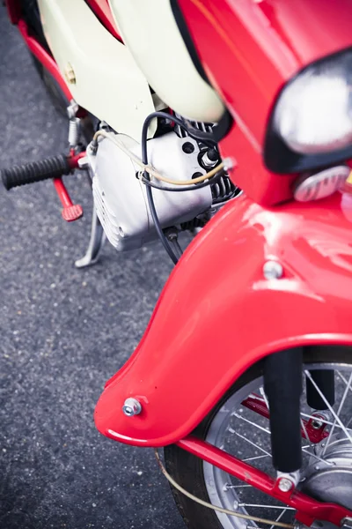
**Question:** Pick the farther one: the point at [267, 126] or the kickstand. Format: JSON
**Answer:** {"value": "kickstand"}

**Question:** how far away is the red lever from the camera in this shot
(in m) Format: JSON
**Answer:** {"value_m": 2.20}

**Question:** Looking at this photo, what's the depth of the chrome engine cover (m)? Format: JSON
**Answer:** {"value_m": 1.74}

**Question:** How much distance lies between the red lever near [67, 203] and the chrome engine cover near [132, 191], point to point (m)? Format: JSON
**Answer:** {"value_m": 0.49}

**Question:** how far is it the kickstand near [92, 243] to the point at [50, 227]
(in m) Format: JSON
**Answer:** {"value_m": 0.23}

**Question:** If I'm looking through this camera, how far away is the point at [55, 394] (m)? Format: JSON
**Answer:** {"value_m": 2.18}

